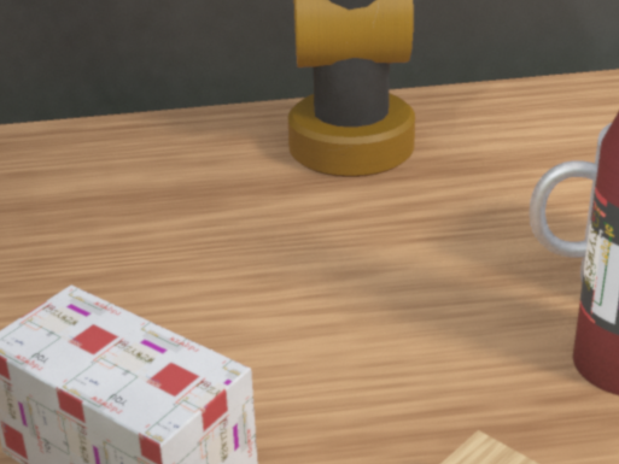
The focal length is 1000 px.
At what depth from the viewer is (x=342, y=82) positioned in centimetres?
76.2

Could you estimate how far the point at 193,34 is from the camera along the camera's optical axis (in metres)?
0.93

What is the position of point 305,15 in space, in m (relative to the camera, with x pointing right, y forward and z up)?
(-0.003, 0.724, 0.159)

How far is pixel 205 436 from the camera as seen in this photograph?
459mm

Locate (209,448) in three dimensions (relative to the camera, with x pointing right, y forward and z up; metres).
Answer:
(-0.047, 0.465, -0.101)

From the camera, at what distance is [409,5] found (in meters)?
0.72

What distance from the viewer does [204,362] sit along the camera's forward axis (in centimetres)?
47.9

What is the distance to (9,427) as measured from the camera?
0.51 meters

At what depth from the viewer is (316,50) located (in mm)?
739

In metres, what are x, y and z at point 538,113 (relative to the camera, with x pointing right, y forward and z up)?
(0.198, 0.874, 0.102)

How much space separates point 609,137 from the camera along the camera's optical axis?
0.51 m

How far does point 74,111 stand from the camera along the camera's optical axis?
954 millimetres
